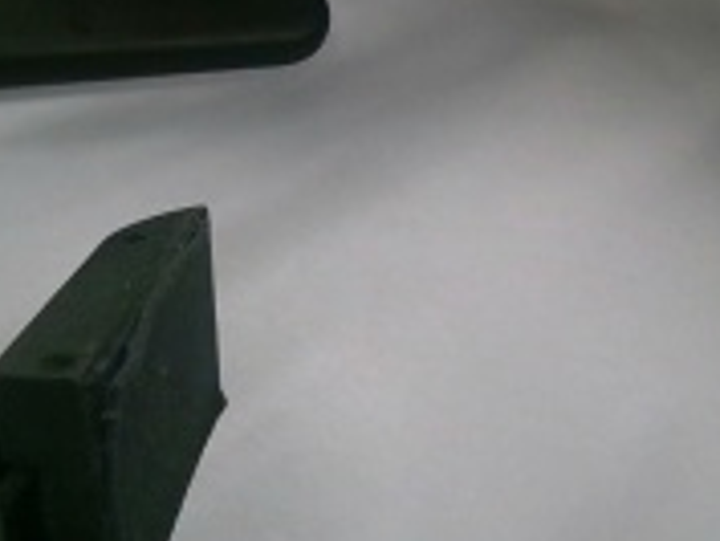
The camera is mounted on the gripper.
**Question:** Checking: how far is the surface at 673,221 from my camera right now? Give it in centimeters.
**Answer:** 22.4 centimeters

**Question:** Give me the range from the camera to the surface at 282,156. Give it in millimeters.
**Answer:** 189 millimeters

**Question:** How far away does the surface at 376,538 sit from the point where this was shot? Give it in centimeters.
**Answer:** 16.2 centimeters

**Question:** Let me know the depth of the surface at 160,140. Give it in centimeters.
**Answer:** 18.0 centimeters

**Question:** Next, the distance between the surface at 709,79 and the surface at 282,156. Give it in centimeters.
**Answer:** 14.0 centimeters

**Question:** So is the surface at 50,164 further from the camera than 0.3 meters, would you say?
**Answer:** no

